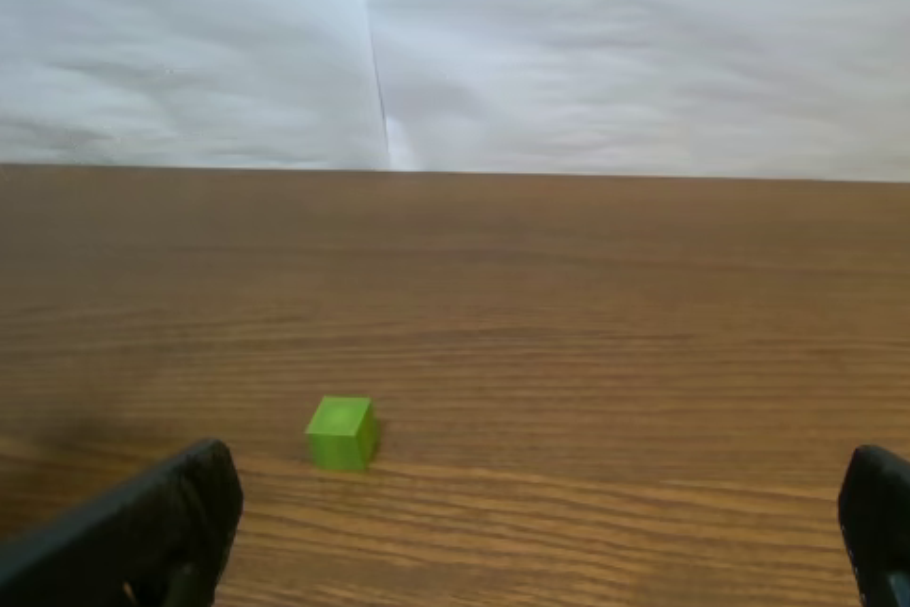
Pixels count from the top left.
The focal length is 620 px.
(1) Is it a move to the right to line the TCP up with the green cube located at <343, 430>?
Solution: No
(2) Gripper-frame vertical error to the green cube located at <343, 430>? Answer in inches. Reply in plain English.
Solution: The TCP, moving up or down in the gripper's own frame to center on the green cube located at <343, 430>, needs to go 5.3 inches down.
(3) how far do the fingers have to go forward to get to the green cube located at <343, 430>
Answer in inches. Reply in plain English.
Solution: In the pointing direction, the distance still to close between the jaws and the green cube located at <343, 430> is 6.3 inches.
